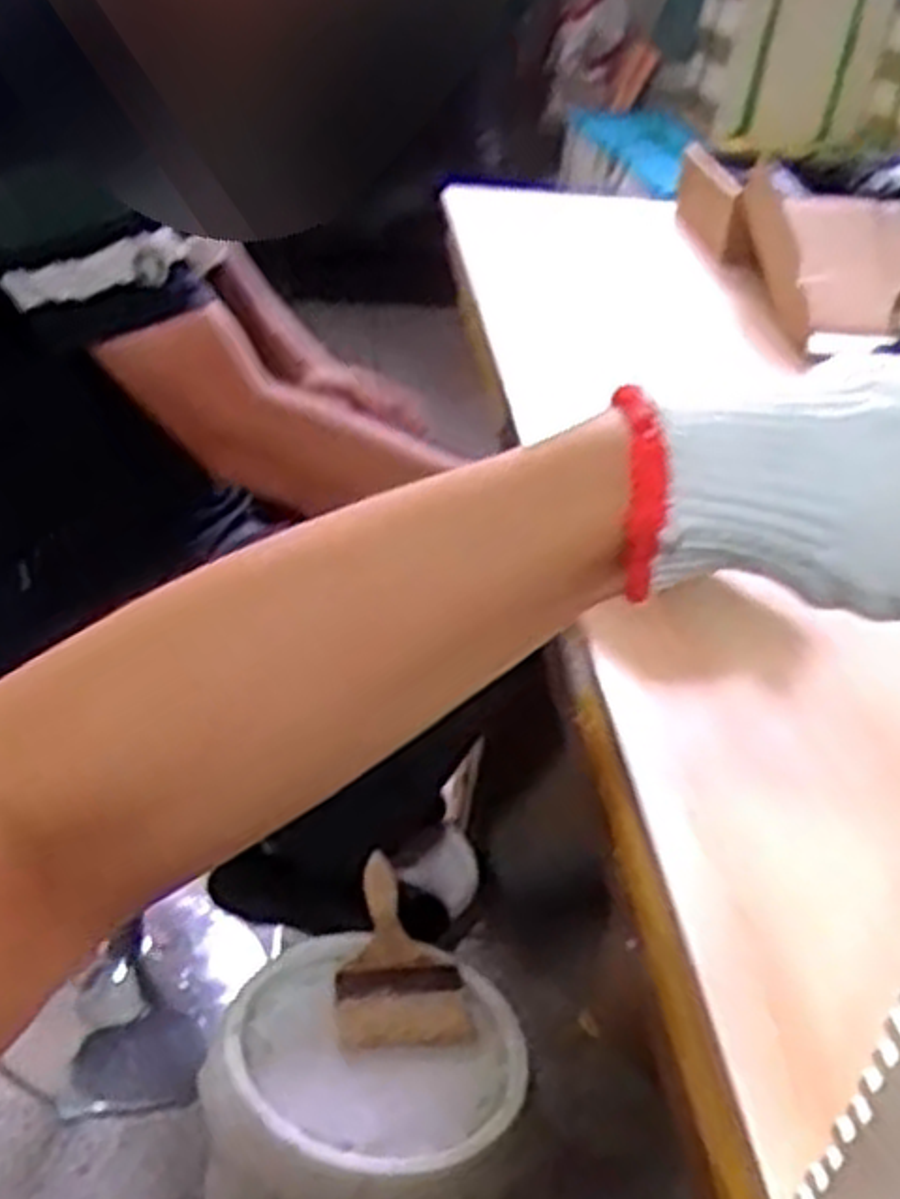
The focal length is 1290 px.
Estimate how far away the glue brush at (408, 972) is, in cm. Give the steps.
Edges: (379, 853), (379, 1050)
Physical span across the line of sight ≈ 17.3 cm
Span in the image = 1050 - 853 = 197 px
Distance = focal length · physical span / span in the image = 1290 · 17.3 / 197 = 113.3 cm
